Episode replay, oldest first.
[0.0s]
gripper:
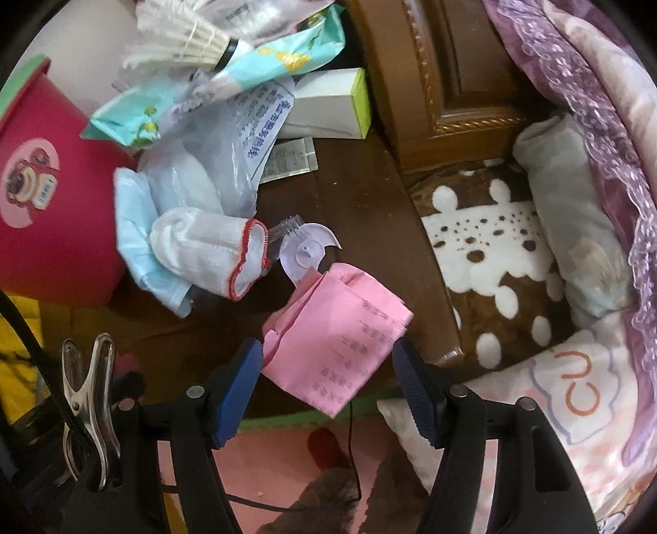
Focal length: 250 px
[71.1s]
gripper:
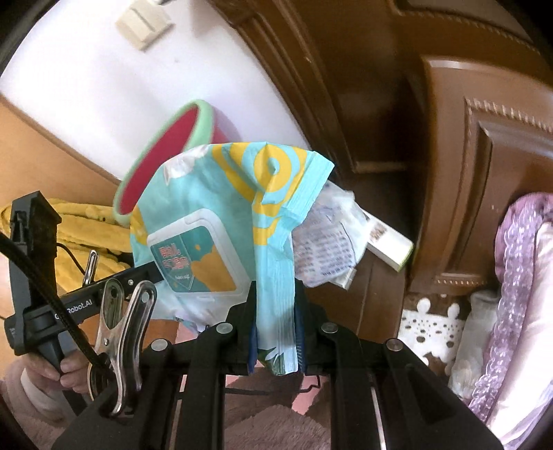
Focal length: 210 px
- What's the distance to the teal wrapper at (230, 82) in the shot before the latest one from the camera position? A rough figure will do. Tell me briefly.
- That's 9 centimeters.
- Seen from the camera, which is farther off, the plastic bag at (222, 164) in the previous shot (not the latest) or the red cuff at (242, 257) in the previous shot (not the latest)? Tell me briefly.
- The plastic bag is farther.
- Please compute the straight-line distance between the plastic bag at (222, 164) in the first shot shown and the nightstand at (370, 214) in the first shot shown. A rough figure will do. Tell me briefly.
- roughly 11 centimeters
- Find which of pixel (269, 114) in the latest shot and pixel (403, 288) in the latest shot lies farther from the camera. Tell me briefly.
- Pixel (269, 114) in the latest shot is further away.
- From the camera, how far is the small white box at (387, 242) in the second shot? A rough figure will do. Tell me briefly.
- 28 centimeters from the camera.
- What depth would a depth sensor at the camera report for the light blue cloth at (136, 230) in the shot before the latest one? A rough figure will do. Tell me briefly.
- 13 centimeters from the camera.
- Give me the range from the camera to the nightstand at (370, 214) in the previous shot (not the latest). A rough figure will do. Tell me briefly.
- Maybe 17 centimeters.
